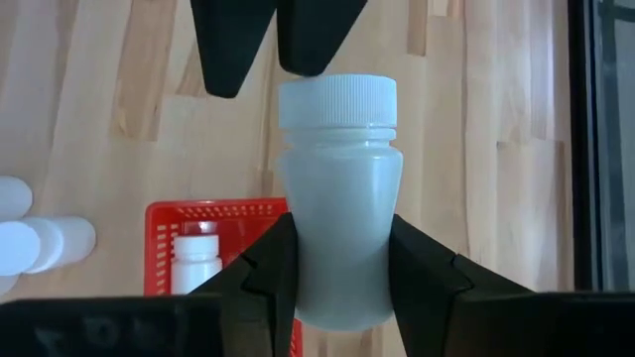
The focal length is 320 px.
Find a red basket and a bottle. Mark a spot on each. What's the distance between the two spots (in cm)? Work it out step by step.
Red basket: at (234, 218), depth ≈ 29.7 cm
Bottle: at (340, 163), depth ≈ 8.5 cm
Offset across the image ≈ 9.2 cm
Depth offset = 29.7 − 8.5 = 21.2 cm
Total distance = √(offset across the image² + depth offset²) = √(9.2² + 21.2²) = 23.1 cm
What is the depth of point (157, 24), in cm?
31.3
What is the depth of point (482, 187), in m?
0.350
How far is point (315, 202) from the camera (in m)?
0.089
